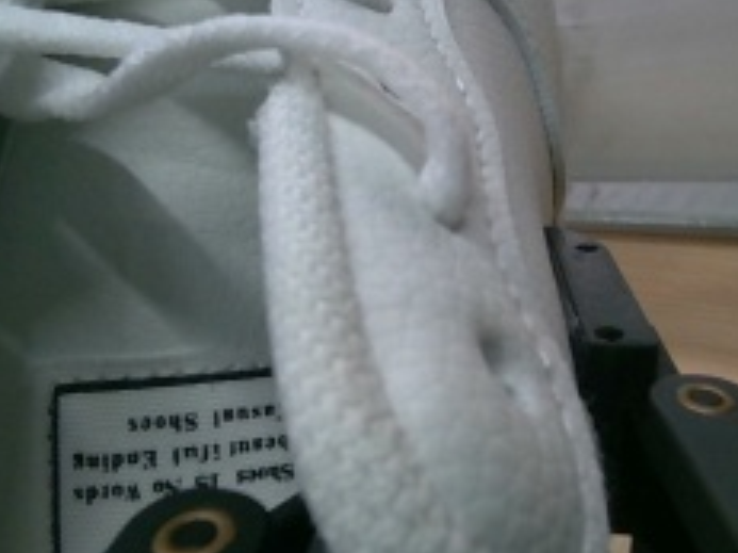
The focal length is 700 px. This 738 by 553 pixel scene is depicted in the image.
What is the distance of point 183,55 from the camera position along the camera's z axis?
84 mm

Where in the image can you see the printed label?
[161, 477]

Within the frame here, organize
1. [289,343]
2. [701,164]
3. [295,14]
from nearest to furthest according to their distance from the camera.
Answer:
[289,343], [295,14], [701,164]

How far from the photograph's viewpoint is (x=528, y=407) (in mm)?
64

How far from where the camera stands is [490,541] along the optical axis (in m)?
0.056

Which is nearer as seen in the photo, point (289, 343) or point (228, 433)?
point (289, 343)

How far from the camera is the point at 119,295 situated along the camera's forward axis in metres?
0.100

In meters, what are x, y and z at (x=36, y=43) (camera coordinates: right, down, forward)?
(-0.039, -0.028, 0.087)

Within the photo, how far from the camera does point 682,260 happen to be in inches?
10.04

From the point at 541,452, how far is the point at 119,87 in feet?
0.214

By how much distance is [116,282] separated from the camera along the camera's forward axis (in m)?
0.100

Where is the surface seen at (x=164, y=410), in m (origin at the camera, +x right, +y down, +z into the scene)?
(-0.027, 0.018, 0.098)

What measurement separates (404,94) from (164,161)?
1.45 inches

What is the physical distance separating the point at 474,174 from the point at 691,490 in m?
0.040

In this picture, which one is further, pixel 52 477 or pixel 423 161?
pixel 52 477

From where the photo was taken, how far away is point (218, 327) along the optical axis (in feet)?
0.319

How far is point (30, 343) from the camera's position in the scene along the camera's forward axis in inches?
4.01

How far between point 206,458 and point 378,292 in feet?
0.145
